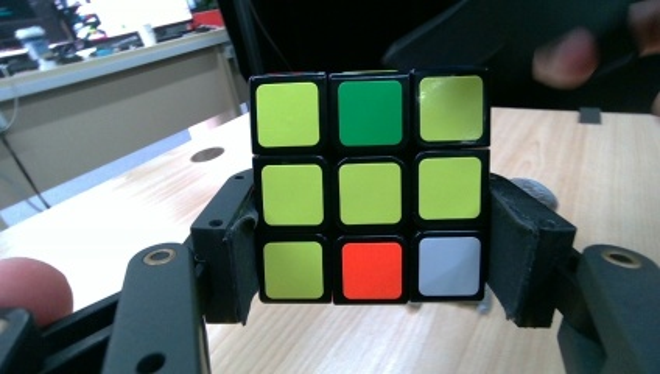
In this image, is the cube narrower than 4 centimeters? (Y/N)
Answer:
N
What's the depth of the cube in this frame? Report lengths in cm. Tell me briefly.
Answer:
Estimated at 9 centimeters.
